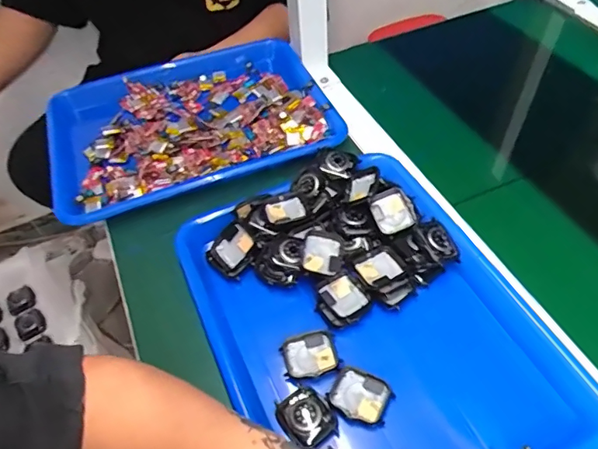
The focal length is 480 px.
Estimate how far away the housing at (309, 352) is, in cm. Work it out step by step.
Opposite edges: (284, 363), (335, 349)
Physical span ≈ 4.5 cm
Span in the image = √((335 - 284)² + (363 - 349)²) = 53 px
Distance = focal length · physical span / span in the image = 480 · 4.5 / 53 = 40.8 cm
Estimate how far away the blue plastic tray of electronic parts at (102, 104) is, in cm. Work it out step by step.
Opposite edges: (52, 206), (340, 115)
Physical span ≈ 38.7 cm
Span in the image = √((340 - 52)² + (206 - 115)²) = 302 px
Distance = focal length · physical span / span in the image = 480 · 38.7 / 302 = 61.5 cm
